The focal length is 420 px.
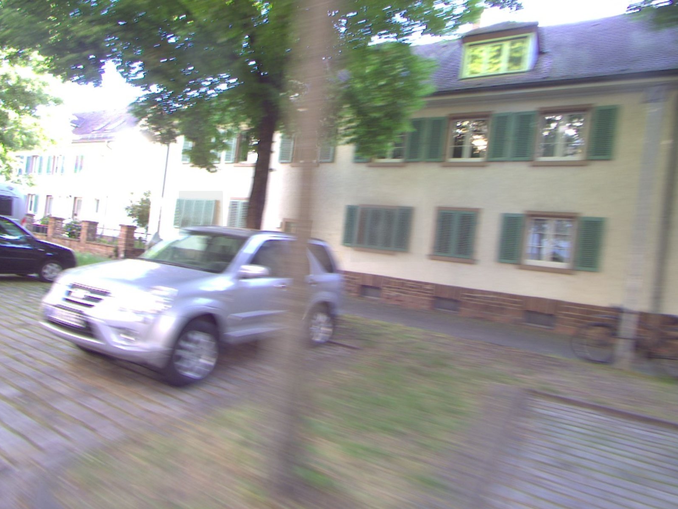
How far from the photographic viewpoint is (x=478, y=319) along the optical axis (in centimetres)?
1226

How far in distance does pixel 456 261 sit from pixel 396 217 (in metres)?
2.34

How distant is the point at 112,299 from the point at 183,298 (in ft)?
2.01

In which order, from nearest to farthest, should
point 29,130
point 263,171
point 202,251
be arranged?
1. point 202,251
2. point 263,171
3. point 29,130

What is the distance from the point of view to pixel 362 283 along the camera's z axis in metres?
14.1

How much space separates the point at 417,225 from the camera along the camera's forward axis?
43.8 ft

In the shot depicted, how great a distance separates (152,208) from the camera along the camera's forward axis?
19.4 meters

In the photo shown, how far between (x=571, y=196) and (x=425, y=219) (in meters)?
3.91

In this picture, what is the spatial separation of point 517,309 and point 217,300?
9.81 meters

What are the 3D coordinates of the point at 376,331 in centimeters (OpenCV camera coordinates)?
(68, 136, 767)

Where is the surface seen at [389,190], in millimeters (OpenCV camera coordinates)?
(1632, -2030, 13897)

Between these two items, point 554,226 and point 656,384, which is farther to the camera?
point 554,226

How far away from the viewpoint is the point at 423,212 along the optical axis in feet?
43.7

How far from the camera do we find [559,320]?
11.3 m

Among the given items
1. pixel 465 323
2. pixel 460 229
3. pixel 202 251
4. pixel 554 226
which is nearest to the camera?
pixel 202 251

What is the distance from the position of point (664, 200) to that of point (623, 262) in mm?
1658

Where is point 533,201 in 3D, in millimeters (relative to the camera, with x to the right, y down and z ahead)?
(5366, -1400, 11902)

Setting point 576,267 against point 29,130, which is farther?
point 29,130

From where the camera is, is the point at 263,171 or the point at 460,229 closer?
the point at 263,171

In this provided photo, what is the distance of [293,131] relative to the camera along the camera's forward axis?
2.14 m

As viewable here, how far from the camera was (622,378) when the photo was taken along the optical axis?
665 cm

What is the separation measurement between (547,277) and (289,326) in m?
8.71

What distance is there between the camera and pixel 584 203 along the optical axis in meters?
11.3
